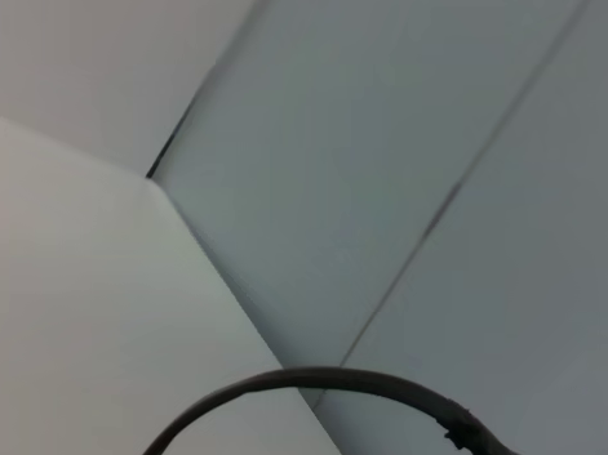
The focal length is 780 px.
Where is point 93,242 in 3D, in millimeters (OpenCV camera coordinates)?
(-165, 12, 629)

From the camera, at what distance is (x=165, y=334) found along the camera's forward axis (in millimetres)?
560

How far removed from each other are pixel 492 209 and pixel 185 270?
293mm

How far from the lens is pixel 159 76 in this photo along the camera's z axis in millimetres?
807

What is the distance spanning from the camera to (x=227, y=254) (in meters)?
0.731

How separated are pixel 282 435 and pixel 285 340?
0.121 m

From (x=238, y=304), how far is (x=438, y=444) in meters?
0.249

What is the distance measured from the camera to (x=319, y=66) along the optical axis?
70.9 cm

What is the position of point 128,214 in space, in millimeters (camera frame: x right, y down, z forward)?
(-161, -12, 732)

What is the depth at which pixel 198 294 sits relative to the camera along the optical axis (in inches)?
25.89

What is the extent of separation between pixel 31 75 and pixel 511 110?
1.513 feet

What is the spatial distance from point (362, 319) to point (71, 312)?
0.666 feet

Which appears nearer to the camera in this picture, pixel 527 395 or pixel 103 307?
pixel 527 395

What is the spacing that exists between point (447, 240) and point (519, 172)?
0.070 metres

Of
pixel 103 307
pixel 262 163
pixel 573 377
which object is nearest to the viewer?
pixel 573 377

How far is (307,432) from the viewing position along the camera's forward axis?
55.0 cm

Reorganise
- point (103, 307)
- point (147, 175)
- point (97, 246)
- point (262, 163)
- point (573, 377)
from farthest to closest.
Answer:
1. point (147, 175)
2. point (262, 163)
3. point (97, 246)
4. point (103, 307)
5. point (573, 377)

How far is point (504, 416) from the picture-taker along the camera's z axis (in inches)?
18.36

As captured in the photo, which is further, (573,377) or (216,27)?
(216,27)

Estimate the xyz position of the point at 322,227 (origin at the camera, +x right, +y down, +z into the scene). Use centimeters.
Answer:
(1.5, 0.0, 64.3)

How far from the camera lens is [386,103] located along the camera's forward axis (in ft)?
2.056

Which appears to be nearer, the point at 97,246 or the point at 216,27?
the point at 97,246

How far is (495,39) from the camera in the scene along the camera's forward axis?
559 millimetres
